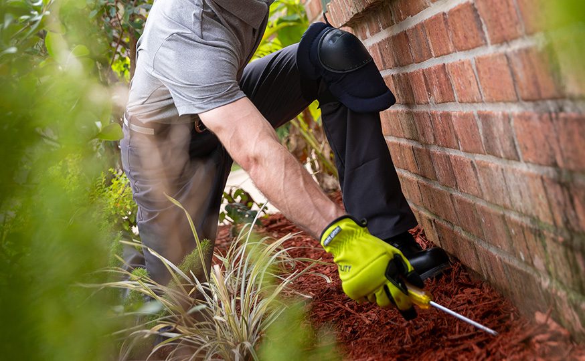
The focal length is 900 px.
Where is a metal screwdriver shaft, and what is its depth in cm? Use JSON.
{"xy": [463, 318], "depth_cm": 154.8}
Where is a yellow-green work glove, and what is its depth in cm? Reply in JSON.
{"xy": [370, 266], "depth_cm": 161.4}
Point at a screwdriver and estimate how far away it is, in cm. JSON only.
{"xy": [428, 302], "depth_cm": 161.2}
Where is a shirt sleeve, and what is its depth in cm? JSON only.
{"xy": [197, 73], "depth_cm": 177.1}
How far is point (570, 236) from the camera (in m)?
1.400
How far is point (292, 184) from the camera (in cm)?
169.4
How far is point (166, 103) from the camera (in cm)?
209.5
